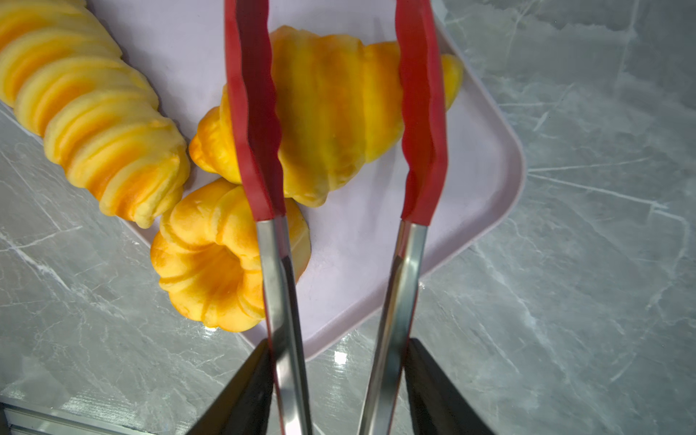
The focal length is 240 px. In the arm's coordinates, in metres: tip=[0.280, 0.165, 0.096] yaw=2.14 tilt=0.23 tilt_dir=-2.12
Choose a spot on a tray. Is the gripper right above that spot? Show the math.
Tray: pixel (168, 33)
Going straight down, the gripper lands at: (353, 257)
Offset right in the picture ≈ -0.115 m
Offset up in the picture ≈ 0.132 m
Picture right, in the arm's axes = (cos(yaw), sin(yaw)) = (cos(2.14), sin(2.14)) = (-0.539, 0.842)
Picture up, in the arm's axes = (-sin(yaw), cos(yaw)) = (-0.842, -0.539)
Move = offset right · picture right + offset up · picture up = -0.115 · (-0.539, 0.842) + 0.132 · (-0.842, -0.539) = (-0.049, -0.168) m
Target = tip + move = (0.280, 0.165) + (-0.049, -0.168) = (0.231, -0.003) m
Length of the move = √((-0.049)² + (-0.168)²) = 0.175 m
Lined up (within 0.02 m)? 0.175 ≥ 0.02, so no
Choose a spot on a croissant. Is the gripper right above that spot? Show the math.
Croissant: pixel (78, 97)
Going straight down, the gripper lands at: (353, 257)
Offset right in the picture ≈ -0.139 m
Offset up in the picture ≈ 0.093 m
Picture right, in the arm's axes = (cos(yaw), sin(yaw)) = (cos(2.14), sin(2.14)) = (-0.539, 0.842)
Picture up, in the arm's axes = (-sin(yaw), cos(yaw)) = (-0.842, -0.539)
Move = offset right · picture right + offset up · picture up = -0.139 · (-0.539, 0.842) + 0.093 · (-0.842, -0.539) = (-0.003, -0.167) m
Target = tip + move = (0.280, 0.165) + (-0.003, -0.167) = (0.277, -0.002) m
Length of the move = √((-0.003)² + (-0.167)²) = 0.167 m
Lined up (within 0.02 m)? 0.167 ≥ 0.02, so no
